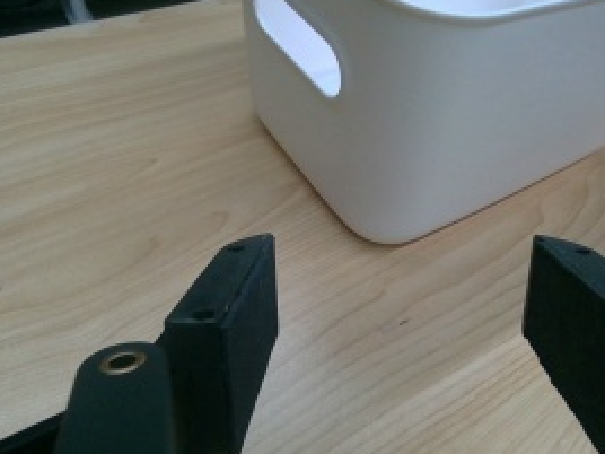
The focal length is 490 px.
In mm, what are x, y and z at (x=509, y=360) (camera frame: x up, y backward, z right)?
(-70, -244, 108)

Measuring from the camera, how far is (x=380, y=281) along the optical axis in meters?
0.27

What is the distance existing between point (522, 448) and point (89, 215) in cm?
26.1

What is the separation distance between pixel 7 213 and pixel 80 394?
267mm

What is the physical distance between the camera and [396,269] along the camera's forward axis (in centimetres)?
27.8

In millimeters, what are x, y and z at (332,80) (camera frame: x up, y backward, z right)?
(110, -371, 24)

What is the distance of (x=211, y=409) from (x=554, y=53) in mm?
211

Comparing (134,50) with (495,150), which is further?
(134,50)

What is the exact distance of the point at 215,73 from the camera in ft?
1.26

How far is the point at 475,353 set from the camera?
0.25m

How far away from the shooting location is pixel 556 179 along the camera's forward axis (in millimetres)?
332

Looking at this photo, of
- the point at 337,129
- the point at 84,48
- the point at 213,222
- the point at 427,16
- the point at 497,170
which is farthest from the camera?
the point at 84,48

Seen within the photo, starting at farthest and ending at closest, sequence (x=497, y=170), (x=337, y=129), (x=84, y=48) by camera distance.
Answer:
(x=84, y=48), (x=497, y=170), (x=337, y=129)

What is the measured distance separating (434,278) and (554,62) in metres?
0.13

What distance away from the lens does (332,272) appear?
10.83 inches

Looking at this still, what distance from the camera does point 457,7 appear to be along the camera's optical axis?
1.298 feet

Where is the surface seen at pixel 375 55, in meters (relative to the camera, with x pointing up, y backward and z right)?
(0.066, -0.189, 0.029)

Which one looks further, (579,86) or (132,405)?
(579,86)

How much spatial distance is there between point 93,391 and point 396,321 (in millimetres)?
210

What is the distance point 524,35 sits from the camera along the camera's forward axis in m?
0.19

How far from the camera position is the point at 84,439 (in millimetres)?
56

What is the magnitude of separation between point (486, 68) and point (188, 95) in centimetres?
23.6

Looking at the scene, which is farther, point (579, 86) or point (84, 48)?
point (84, 48)
